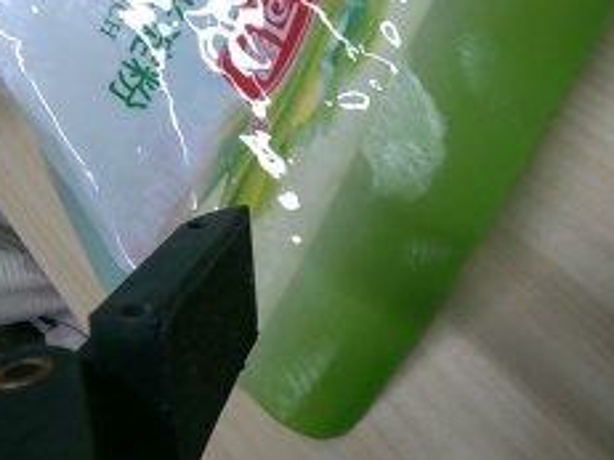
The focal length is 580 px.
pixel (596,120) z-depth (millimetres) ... 119
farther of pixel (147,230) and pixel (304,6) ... pixel (147,230)
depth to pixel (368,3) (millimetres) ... 116
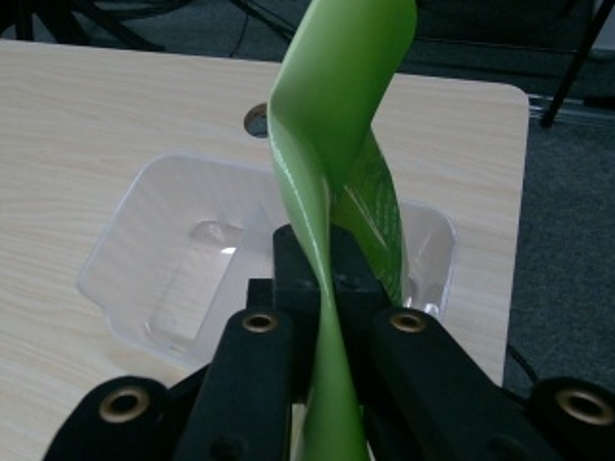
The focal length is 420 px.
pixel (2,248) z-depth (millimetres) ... 412
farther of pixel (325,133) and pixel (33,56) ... pixel (33,56)
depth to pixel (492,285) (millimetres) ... 343
